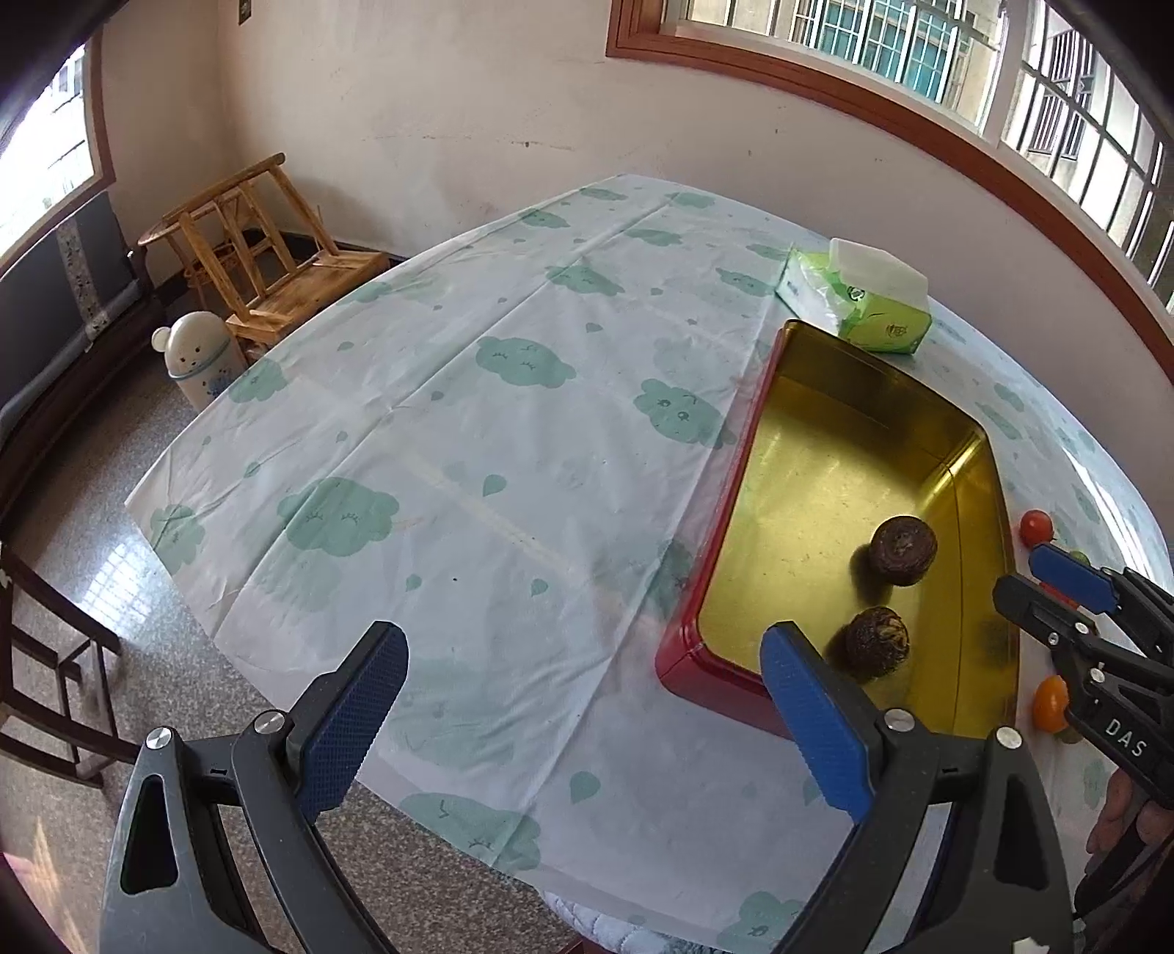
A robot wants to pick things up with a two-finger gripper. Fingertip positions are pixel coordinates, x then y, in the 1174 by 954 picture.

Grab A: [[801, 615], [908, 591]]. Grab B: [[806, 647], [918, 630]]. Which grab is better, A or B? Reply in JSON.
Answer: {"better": "B", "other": "slips"}

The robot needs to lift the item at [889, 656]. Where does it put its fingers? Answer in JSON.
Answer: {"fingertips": [[847, 597], [889, 695]]}

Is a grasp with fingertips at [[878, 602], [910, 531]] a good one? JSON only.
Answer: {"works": true}

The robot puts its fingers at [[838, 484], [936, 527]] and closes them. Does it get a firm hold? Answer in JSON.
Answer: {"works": false, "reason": "misses"}

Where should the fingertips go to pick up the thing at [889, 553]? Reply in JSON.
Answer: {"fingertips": [[861, 517], [919, 602]]}

